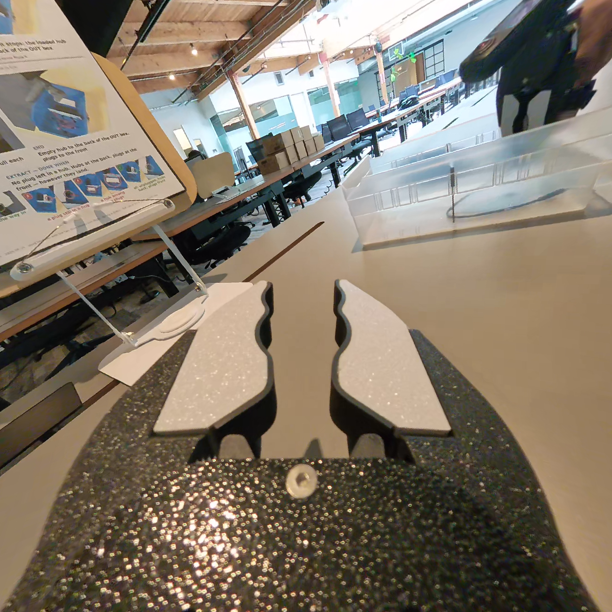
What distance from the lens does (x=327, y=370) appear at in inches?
9.28

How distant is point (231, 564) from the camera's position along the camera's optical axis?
0.129 feet

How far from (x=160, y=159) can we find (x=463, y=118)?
1.352 metres

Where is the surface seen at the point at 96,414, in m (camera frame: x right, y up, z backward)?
(-0.241, -0.125, -0.297)

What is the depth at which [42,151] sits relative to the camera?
1.074 feet

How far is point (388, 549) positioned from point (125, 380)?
1.245 ft

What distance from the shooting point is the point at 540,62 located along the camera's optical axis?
0.993 ft

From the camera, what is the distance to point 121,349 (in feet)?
1.326

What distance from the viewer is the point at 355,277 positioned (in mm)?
353

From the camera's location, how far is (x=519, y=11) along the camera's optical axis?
0.275m

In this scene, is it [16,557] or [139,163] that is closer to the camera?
[16,557]

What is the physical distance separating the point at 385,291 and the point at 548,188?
22.0 cm

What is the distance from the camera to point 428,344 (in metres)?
0.086

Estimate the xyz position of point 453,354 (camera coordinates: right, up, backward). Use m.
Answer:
(0.117, -0.038, -0.206)

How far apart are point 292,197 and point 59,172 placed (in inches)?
112.22

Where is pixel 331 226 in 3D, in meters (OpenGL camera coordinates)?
(0.056, 0.174, -0.563)

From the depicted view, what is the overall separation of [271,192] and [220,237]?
58.2 cm

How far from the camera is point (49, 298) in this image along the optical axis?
134.7cm

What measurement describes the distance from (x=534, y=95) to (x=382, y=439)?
49.7 centimetres

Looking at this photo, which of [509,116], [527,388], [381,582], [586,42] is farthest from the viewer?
[509,116]

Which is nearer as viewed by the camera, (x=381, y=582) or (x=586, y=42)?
(x=381, y=582)

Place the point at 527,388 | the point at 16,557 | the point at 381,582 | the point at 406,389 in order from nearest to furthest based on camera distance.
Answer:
the point at 381,582 → the point at 406,389 → the point at 527,388 → the point at 16,557

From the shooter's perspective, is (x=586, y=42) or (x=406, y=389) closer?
(x=406, y=389)
